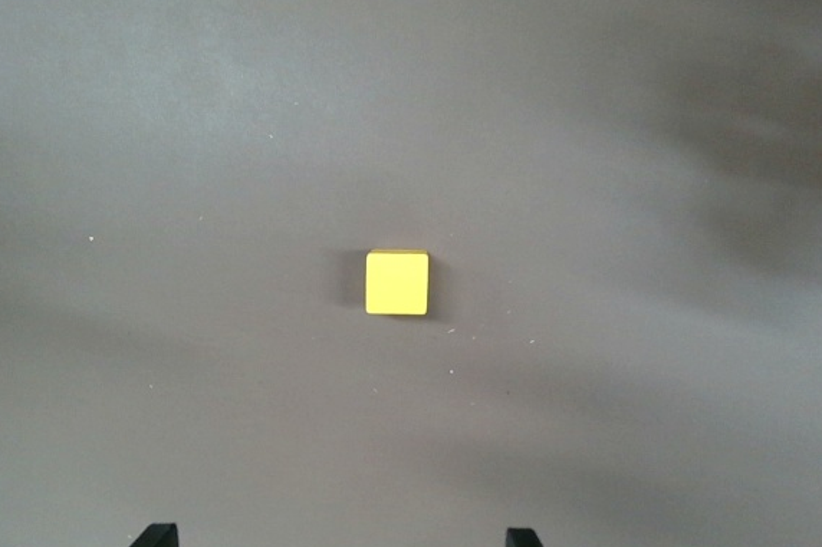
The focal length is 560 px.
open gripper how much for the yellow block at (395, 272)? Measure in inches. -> 1.9
